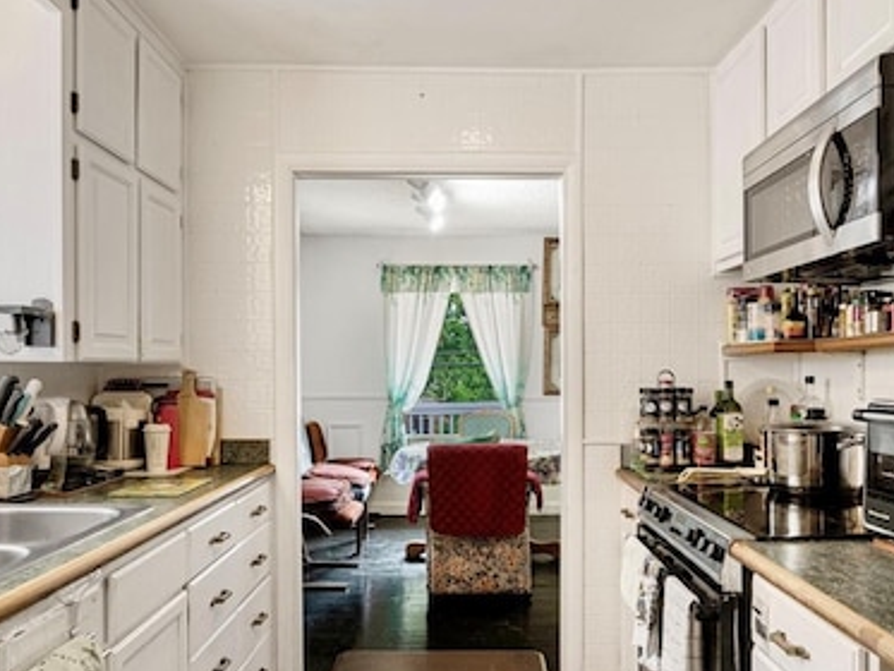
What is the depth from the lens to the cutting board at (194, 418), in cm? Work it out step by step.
Opposite edges: (193, 370), (197, 467)
Physical size parallel to the image plane: about 36.5 cm
Size in the image = sqrt((197 - 193)^2 + (467 - 370)^2) = 97 px
Focal length: about 730 px
Depth = focal length * physical size / size in the image = 730 * 36.5 / 97 = 274.7 cm
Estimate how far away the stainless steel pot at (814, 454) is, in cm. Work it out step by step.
Opposite edges: (765, 458), (864, 458)
Physical size parallel to the image plane: about 28.9 cm
Size in the image = 864 - 765 = 99 px
Depth = focal length * physical size / size in the image = 730 * 28.9 / 99 = 213.1 cm
